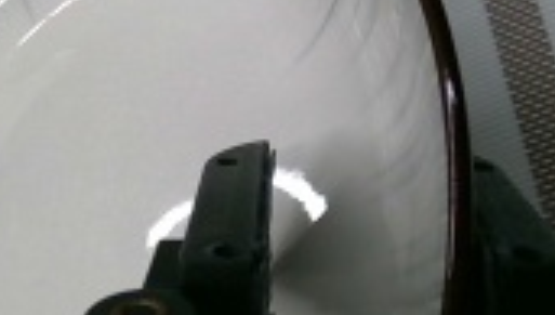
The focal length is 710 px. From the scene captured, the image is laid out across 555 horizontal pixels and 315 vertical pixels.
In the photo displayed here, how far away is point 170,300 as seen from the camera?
6.9cm

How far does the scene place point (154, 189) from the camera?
155 mm

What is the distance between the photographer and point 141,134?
16.1cm

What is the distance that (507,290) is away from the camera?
68 millimetres

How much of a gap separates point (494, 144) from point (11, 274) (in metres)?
0.12

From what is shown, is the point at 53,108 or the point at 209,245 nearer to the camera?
the point at 209,245

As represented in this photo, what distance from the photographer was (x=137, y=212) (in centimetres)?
15.7

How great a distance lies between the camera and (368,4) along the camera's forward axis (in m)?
0.10

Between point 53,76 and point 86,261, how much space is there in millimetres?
49

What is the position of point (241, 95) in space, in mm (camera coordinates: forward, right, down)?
(137, -7, -12)

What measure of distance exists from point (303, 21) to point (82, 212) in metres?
0.08

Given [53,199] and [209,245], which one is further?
[53,199]

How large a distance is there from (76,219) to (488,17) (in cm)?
10.7

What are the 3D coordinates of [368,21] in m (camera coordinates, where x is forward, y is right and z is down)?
(0.101, 0.013, -0.020)

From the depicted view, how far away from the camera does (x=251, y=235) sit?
2.91 inches

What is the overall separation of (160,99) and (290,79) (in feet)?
0.15

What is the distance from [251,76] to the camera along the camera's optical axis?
0.14 meters

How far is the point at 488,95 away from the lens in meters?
0.16

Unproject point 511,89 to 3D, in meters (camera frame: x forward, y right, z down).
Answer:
(0.154, 0.051, -0.015)

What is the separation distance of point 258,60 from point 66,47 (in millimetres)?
68
